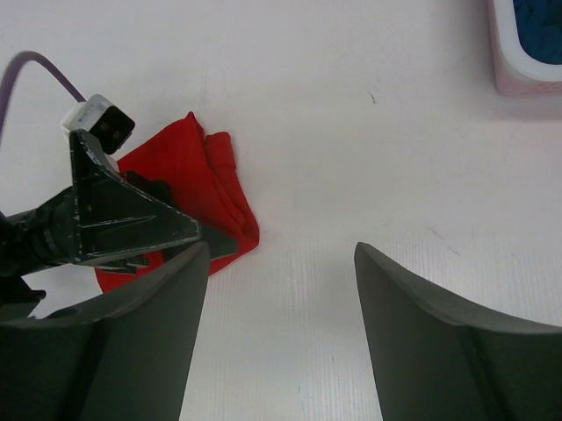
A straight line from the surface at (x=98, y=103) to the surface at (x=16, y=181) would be 0.287 meters long.
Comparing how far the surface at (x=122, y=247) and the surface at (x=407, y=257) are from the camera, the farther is the surface at (x=407, y=257).
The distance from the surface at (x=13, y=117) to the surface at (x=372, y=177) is 0.533 meters.
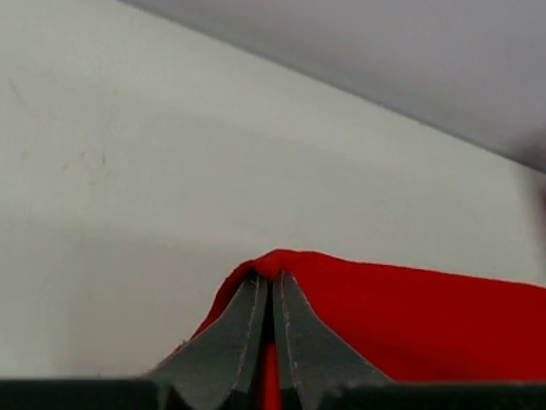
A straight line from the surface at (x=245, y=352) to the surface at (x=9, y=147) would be 0.457 meters long.
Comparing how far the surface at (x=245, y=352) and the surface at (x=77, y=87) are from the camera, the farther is the surface at (x=77, y=87).
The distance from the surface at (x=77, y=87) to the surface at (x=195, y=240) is 0.194 meters.
